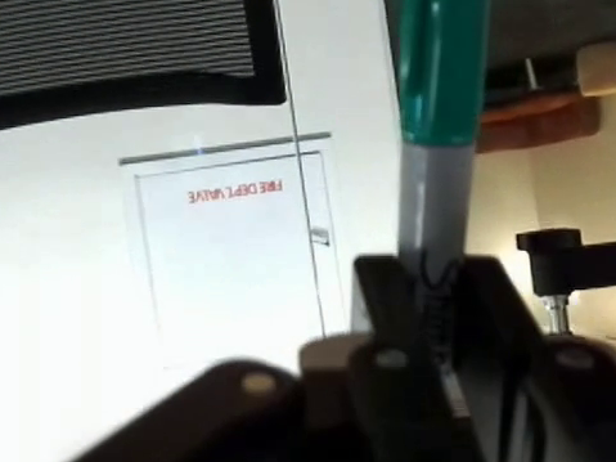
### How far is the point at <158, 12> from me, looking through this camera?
The point at <158, 12> sits about 1.047 m away.

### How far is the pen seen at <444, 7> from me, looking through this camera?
The pen seen at <444, 7> sits about 0.141 m away.

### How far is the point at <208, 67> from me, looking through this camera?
The point at <208, 67> sits about 1.072 m away.

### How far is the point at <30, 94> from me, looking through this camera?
The point at <30, 94> sits about 1.066 m away.

